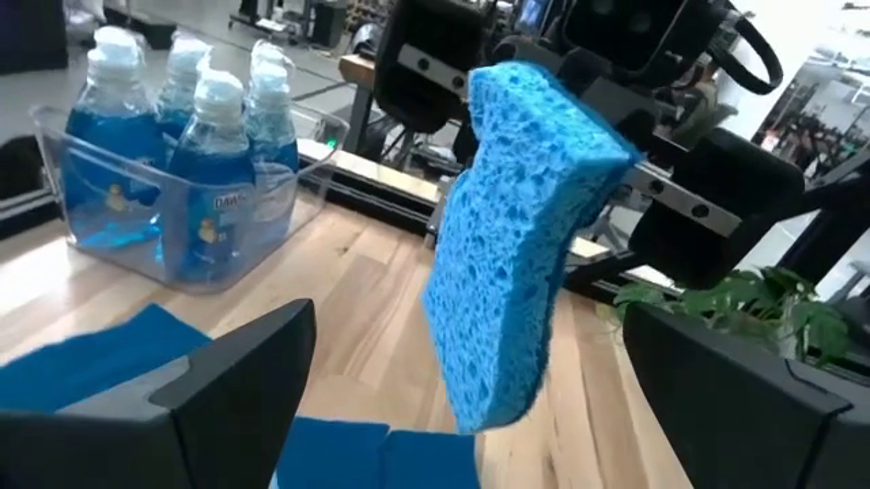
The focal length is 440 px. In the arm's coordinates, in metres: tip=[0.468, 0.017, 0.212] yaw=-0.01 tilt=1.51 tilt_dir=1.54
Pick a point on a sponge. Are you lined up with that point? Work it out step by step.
Sponge: at (553, 158)
Spot straight below the gripper: (478, 325)
Gap right in the picture ≈ 0.001 m
Gap up in the picture ≈ 0.001 m
Picture right, in the arm's axes = (cos(yaw), sin(yaw)) = (cos(-0.01), sin(-0.01)) = (1.000, -0.010)
Picture up, in the arm's axes = (-sin(yaw), cos(yaw)) = (0.010, 1.000)
Move = gap right · picture right + gap up · picture up = 0.001 · (1.000, -0.010) + 0.001 · (0.010, 1.000) = (0.001, 0.001) m
Target = tip + move = (0.468, 0.017) + (0.001, 0.001) = (0.469, 0.018) m
Length of the move = √(0.001² + 0.001²) = 0.001 m
Lined up (within 0.02 m)? 0.001 < 0.02, so yes
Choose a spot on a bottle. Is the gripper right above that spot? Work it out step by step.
Bottle: at (207, 223)
Spot straight below the gripper: (478, 325)
Gap right in the picture ≈ -0.162 m
Gap up in the picture ≈ 0.223 m
Picture right, in the arm's axes = (cos(yaw), sin(yaw)) = (cos(-0.01), sin(-0.01)) = (1.000, -0.010)
Picture up, in the arm's axes = (-sin(yaw), cos(yaw)) = (0.010, 1.000)
Move = gap right · picture right + gap up · picture up = -0.162 · (1.000, -0.010) + 0.223 · (0.010, 1.000) = (-0.160, 0.225) m
Target = tip + move = (0.468, 0.017) + (-0.160, 0.225) = (0.308, 0.242) m
Length of the move = √((-0.160)² + 0.225²) = 0.276 m
Lined up (within 0.02 m)? 0.276 ≥ 0.02, so no
